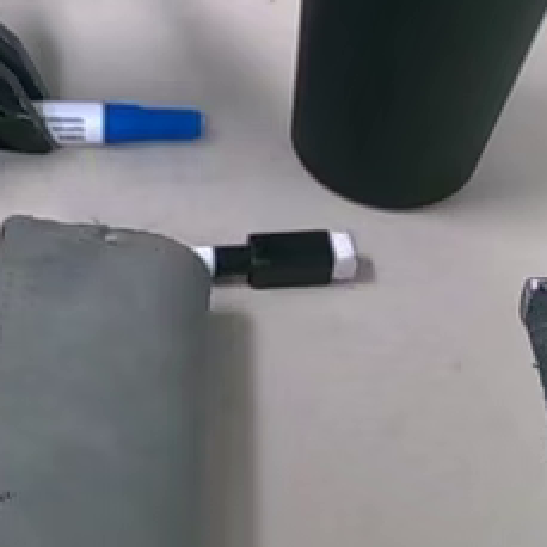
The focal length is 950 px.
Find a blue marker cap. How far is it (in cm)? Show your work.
Pixel: (127, 123)
Edge pixels: (106, 124), (204, 124)
Apparent size = 204 − 106 = 98 px
Physical size ≈ 2.9 cm
Depth = focal length × physical size ÷ apparent size = 950 × 2.9 ÷ 98 = 28.1 cm
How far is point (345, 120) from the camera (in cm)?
24.6
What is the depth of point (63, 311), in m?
0.204
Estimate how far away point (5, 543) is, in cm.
16.9
